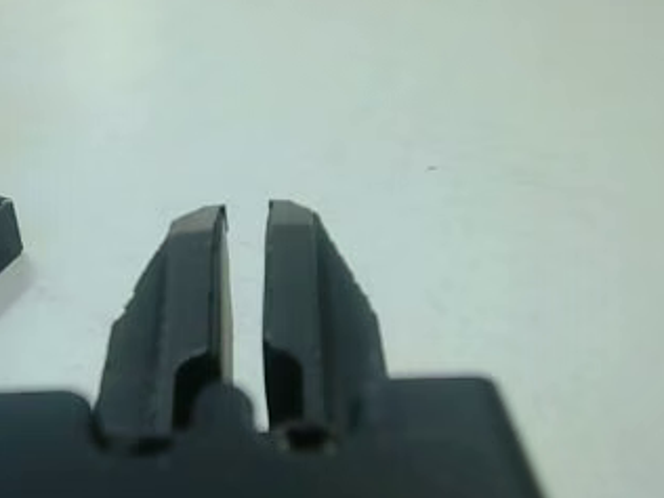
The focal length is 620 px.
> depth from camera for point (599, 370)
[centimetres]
20.1cm.
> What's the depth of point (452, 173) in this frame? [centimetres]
28.7cm.
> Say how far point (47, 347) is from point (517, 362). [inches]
5.6in.
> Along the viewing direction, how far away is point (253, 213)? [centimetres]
24.3cm.
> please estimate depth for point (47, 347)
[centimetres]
17.5cm.
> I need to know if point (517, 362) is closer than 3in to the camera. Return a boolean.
False
